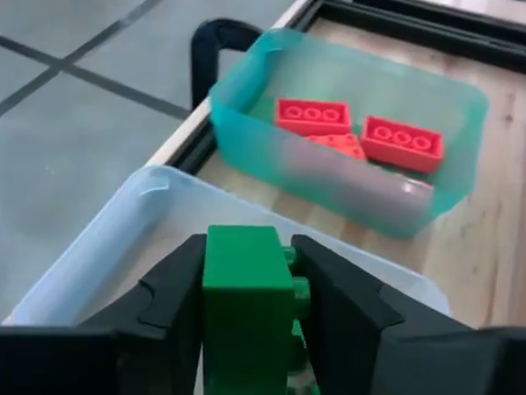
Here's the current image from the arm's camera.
Give the straight-line distance between the green block at pixel (247, 293) and the tool tip. Answer in cm. 3.2cm.
How far are the pincers' tips from the green bin at pixel (247, 101) (cm)? 25.4cm.
